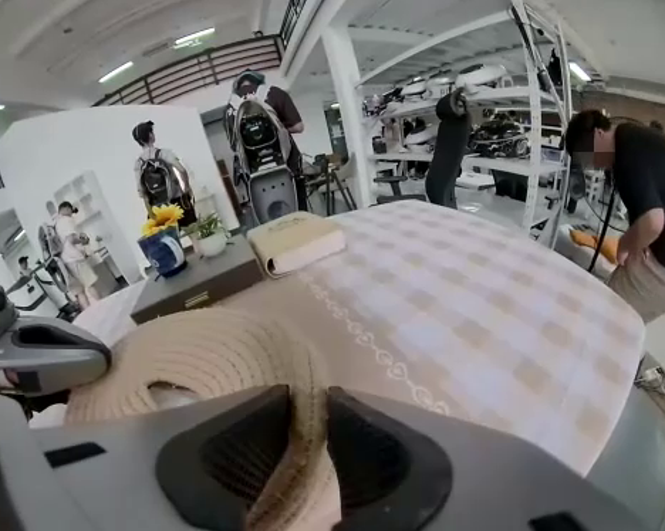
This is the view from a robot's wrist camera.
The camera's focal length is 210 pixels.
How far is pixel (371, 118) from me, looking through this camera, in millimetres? 2013 millimetres
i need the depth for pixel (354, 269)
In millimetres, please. 348 millimetres
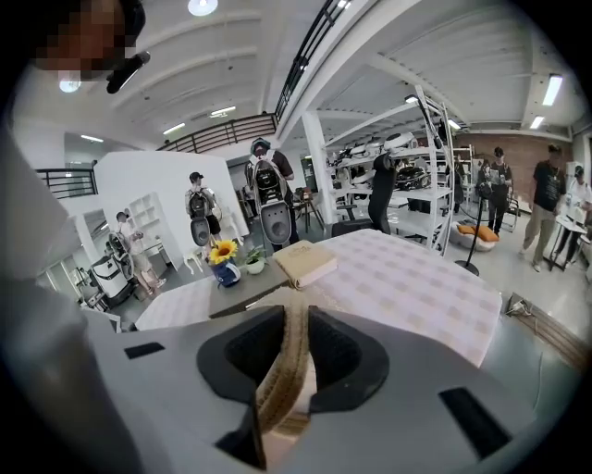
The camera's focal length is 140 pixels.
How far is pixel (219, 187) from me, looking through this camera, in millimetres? 2875 millimetres
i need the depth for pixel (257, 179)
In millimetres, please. 1294 millimetres
